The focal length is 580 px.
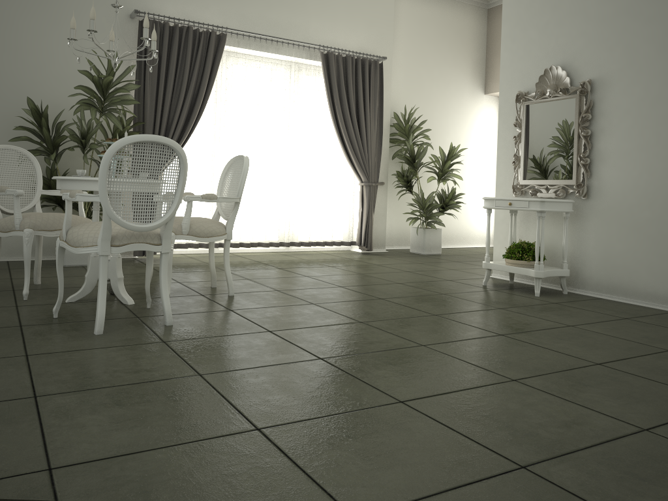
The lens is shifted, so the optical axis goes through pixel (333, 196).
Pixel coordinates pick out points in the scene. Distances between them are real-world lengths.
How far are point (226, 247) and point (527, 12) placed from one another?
144 inches

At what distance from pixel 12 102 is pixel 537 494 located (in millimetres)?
5886

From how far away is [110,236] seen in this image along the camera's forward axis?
10.0 ft

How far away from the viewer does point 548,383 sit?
97.5 inches

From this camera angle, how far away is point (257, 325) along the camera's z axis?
3.34 metres

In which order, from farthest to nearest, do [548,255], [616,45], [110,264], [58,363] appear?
1. [548,255]
2. [616,45]
3. [110,264]
4. [58,363]

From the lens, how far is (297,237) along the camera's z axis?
7.31m

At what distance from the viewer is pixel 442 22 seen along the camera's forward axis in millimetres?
8944

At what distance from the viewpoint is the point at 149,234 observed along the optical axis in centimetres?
322

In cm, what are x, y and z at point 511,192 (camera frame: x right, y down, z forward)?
(175, -4, 565)

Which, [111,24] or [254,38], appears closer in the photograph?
[111,24]

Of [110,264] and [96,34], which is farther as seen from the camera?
[96,34]

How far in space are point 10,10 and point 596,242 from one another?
5.92 metres

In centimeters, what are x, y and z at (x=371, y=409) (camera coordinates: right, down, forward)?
(14, 78, 210)

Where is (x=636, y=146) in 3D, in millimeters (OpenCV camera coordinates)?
(2403, -394, 4577)

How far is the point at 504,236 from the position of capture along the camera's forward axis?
18.8 feet

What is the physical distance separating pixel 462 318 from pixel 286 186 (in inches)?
154

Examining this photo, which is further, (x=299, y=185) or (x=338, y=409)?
(x=299, y=185)

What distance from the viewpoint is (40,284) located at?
447 cm

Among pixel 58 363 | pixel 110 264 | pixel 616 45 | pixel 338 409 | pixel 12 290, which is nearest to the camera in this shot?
pixel 338 409

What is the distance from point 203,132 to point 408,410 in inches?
201

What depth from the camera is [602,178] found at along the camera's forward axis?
4.82 metres

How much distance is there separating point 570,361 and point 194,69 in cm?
501
